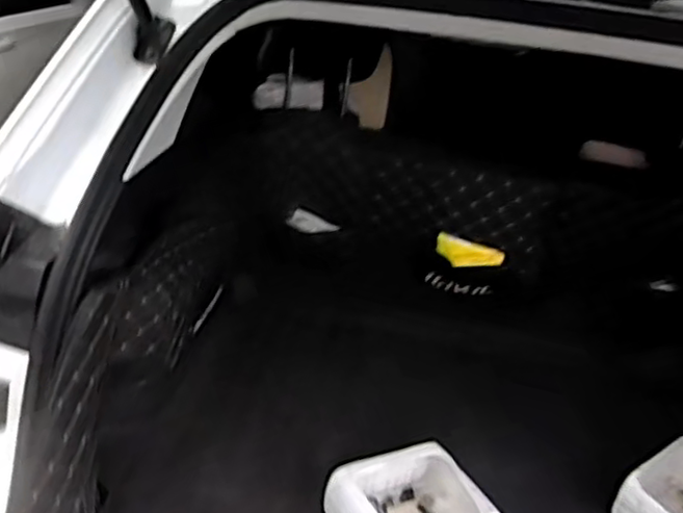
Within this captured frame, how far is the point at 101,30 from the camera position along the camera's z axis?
32.60 inches

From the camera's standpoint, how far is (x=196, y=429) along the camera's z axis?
1189mm

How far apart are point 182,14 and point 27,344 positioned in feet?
1.640

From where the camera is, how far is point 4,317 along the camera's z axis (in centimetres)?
76.3

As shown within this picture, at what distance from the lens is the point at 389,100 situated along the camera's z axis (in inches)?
54.33

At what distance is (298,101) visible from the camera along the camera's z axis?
4.339 ft

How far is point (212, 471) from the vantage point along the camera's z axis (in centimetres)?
114.8

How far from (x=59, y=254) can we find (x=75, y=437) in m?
0.234

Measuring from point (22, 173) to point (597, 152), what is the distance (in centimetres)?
106.8

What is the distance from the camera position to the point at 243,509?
3.611 feet

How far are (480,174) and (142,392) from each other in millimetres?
717

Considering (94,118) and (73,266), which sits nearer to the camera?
(73,266)

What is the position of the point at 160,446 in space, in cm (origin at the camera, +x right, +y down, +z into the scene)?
(-30.1, 30.8, 113.5)

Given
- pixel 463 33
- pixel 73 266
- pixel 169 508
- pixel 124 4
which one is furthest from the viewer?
pixel 169 508

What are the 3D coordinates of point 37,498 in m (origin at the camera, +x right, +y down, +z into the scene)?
(-0.353, 0.277, 0.791)

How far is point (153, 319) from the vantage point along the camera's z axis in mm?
1144

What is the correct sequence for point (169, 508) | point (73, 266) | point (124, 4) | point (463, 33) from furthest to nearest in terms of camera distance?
point (169, 508)
point (463, 33)
point (124, 4)
point (73, 266)

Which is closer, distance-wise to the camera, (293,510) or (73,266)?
(73,266)

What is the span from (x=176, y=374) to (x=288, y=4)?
2.222 ft

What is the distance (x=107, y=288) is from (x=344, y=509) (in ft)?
1.538

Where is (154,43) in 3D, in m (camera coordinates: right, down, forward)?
(-0.257, -0.290, 0.903)

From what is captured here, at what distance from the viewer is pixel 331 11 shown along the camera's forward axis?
34.33 inches
